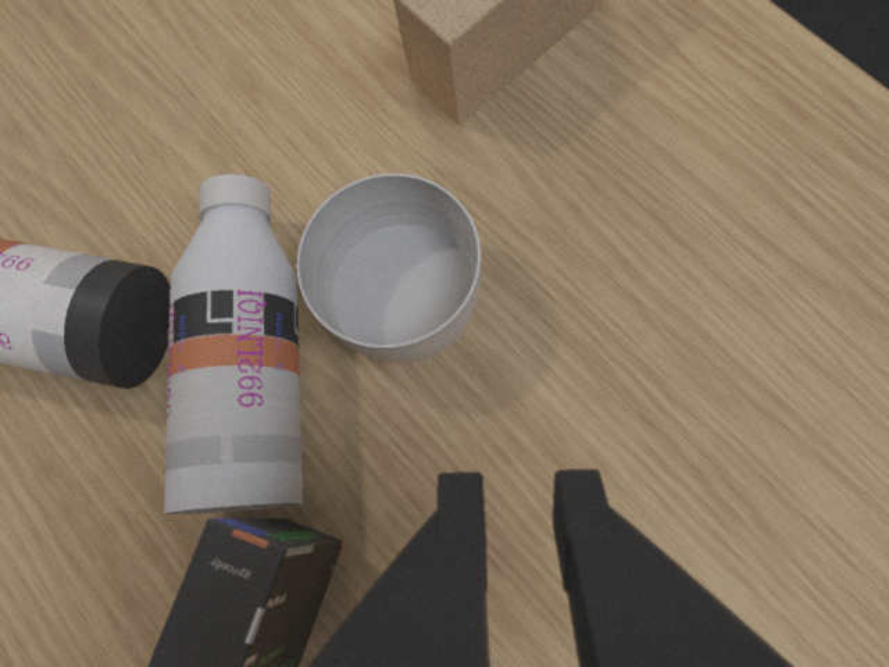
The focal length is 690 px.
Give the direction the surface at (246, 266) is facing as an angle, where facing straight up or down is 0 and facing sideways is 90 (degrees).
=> 31
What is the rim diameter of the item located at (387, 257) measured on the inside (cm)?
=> 7.1
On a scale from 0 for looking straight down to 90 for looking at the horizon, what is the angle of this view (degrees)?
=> 16
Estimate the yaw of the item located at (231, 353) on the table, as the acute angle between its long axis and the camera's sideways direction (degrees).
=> 85
